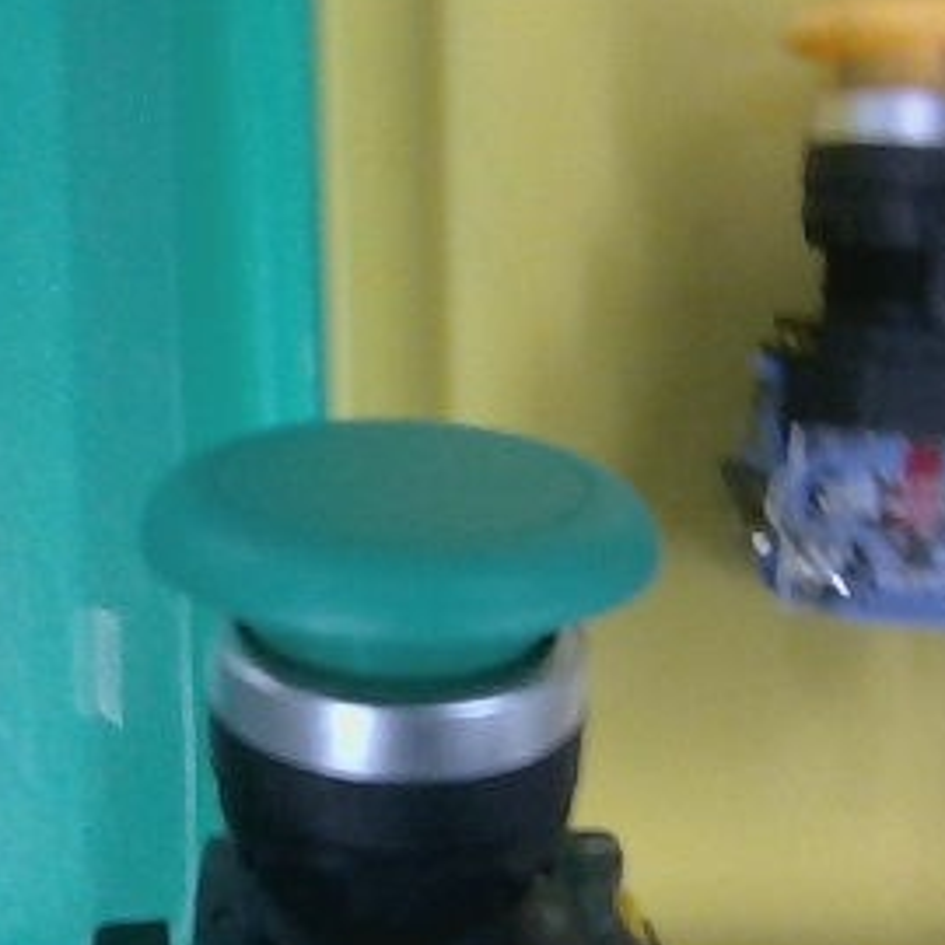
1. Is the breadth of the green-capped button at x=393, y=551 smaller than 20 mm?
No.
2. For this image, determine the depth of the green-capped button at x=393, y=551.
The green-capped button at x=393, y=551 sits about 116 mm away.
